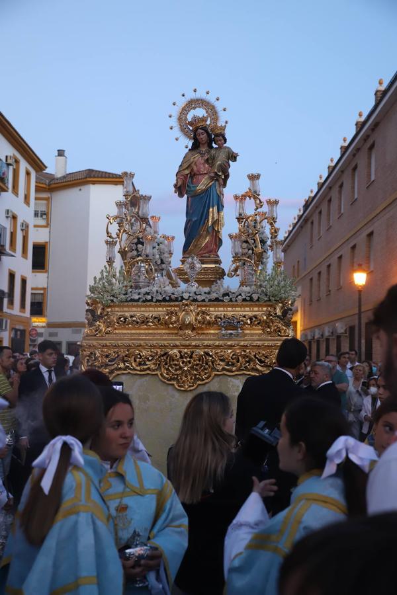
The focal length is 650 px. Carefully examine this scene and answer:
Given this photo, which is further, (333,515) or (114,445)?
(114,445)

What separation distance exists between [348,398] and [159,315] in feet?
10.8

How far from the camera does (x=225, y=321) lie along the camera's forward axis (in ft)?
29.2

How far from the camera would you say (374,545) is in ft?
2.69

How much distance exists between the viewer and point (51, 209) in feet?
134

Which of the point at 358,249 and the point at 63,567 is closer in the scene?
the point at 63,567

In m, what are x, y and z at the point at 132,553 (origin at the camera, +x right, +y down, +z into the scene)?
(-0.28, 1.08, 2.73)

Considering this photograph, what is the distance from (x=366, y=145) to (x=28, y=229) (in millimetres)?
19802

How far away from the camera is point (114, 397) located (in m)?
3.16

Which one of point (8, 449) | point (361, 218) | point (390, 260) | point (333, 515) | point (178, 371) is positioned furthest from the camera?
point (361, 218)

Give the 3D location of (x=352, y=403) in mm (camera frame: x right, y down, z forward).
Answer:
(2355, 1619, 9898)

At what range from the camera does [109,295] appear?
9289mm

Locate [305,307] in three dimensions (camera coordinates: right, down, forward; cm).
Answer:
(617, 55, 3747)

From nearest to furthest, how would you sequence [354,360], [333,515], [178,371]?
1. [333,515]
2. [178,371]
3. [354,360]

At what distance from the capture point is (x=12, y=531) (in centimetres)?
264

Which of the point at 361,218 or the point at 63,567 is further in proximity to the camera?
the point at 361,218

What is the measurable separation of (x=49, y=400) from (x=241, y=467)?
1311 mm

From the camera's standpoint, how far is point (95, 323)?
9234 millimetres

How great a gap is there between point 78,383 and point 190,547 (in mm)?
1365

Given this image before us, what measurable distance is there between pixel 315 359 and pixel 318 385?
28410 millimetres

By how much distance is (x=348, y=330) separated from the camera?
82.8ft

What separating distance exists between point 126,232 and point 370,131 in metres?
14.5

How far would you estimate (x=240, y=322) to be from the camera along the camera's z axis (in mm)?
8938
